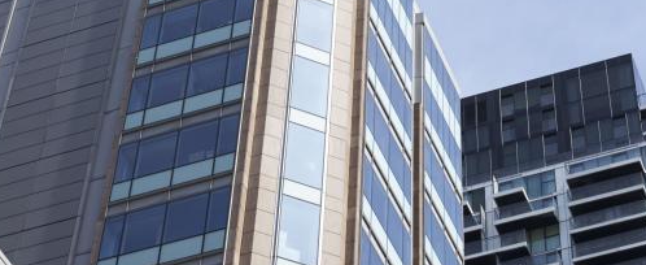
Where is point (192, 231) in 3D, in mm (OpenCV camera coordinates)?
(-5133, 3918, 62044)

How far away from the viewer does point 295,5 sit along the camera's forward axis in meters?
70.0

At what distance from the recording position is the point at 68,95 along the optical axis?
71.0m

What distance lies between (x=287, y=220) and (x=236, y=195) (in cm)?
223

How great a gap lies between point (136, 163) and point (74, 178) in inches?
115

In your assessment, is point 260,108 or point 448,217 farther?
point 448,217

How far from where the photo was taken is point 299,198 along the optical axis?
207 ft

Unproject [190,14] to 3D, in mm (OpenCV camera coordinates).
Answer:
(-6077, -5387, 71629)

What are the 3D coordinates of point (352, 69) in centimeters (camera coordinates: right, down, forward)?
(131, -284, 6996)

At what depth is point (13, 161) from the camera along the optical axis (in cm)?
6909

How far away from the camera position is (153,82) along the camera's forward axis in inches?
2727

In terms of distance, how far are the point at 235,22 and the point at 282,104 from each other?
5.82 meters

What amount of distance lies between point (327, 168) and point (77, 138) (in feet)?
38.2

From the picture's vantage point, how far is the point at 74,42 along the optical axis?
242 feet

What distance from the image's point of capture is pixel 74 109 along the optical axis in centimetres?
7009

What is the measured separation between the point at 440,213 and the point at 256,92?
52.3 feet

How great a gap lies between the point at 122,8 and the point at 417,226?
1725cm

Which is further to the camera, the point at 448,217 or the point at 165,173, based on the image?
the point at 448,217

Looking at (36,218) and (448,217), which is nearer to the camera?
(36,218)

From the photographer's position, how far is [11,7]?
77.5 metres

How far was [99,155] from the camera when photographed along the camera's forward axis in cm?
6738
